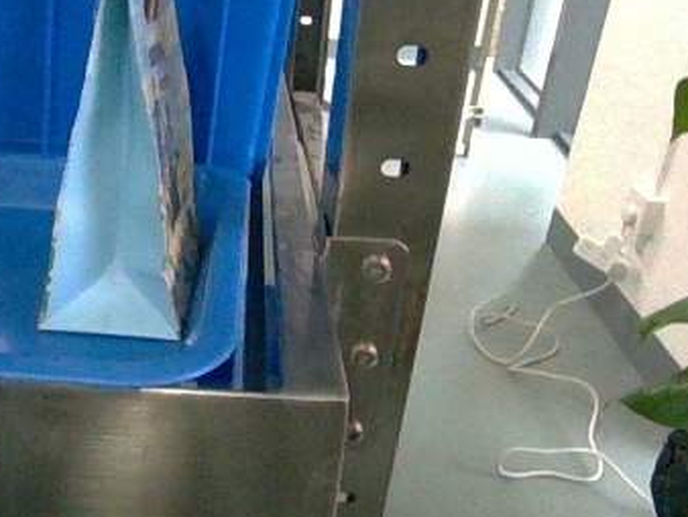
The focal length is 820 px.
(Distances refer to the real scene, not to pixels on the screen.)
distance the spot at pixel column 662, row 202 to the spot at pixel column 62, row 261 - 159.2cm
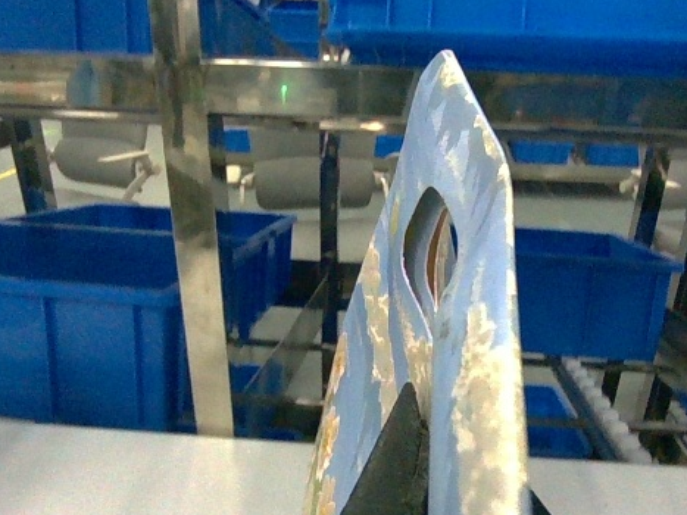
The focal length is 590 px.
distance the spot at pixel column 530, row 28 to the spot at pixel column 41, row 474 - 56.0cm
